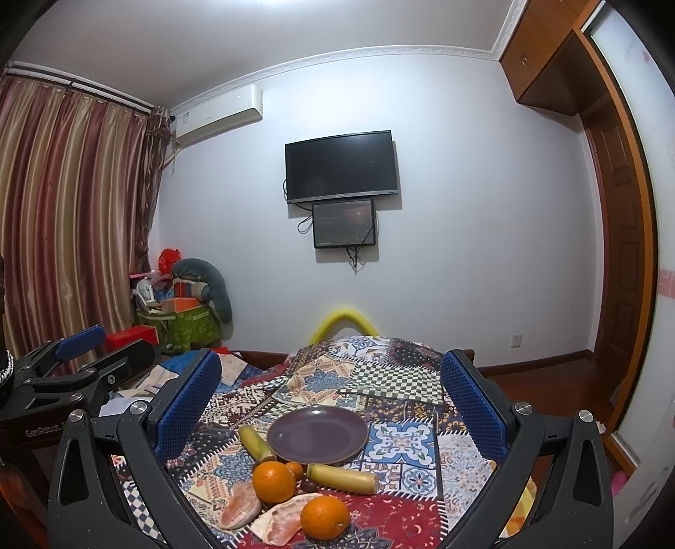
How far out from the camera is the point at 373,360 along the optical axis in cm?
80.3

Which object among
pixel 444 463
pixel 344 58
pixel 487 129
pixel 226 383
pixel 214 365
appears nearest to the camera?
pixel 214 365

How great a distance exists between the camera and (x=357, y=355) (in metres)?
0.826

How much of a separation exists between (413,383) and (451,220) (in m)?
1.221

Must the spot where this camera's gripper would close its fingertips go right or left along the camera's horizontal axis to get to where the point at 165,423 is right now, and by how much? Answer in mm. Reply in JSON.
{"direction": "left", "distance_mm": 52}

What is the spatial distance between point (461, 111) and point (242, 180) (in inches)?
66.96

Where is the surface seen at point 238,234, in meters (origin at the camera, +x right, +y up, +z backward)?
(-0.684, 0.342, -1.857)

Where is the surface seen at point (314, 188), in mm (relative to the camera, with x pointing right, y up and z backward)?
(-101, 591, -1624)

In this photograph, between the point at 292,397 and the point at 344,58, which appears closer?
the point at 292,397

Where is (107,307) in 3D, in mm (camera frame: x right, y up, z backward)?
(-1649, -202, -1405)

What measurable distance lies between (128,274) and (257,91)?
177.0 cm

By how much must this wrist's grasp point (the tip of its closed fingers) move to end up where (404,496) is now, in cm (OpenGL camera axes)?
(10.9, -28.1, -14.6)

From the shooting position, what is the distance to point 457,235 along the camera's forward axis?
1.526 meters

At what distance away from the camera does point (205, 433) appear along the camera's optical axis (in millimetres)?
422

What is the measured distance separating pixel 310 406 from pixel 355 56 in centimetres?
226.4

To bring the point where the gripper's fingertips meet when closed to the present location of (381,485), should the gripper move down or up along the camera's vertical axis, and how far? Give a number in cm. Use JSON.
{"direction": "down", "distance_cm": 27.7}

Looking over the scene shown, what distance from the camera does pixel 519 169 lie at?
1348mm

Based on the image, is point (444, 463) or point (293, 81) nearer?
point (444, 463)

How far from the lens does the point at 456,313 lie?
62.54 inches

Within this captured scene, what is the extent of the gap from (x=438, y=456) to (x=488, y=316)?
1.473 meters

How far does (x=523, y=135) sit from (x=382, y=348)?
183.1cm

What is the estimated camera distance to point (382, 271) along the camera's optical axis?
1.667 meters

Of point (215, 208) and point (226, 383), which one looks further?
point (215, 208)

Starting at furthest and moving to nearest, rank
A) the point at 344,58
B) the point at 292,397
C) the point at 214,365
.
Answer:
the point at 344,58
the point at 292,397
the point at 214,365

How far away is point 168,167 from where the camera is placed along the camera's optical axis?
1.964m

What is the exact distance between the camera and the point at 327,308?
1777 millimetres

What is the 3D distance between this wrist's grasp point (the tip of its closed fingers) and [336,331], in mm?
1667
